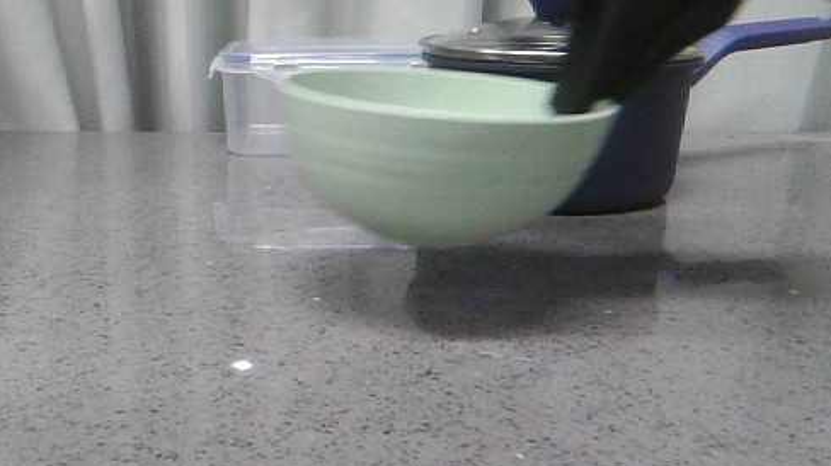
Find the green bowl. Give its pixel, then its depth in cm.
(462, 159), 28.4 cm
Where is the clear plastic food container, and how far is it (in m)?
(247, 70), 0.616 m
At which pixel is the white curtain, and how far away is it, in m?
(67, 38), 0.788 m
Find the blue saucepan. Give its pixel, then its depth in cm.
(644, 162), 49.1 cm
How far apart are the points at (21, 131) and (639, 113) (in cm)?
52.2
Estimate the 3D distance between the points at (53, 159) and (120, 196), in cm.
6.7
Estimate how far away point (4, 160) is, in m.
0.76
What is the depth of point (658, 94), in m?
0.48
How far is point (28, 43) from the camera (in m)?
0.72
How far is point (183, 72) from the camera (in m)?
0.75
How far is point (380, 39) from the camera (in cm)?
75.4
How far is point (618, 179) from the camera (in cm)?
48.7
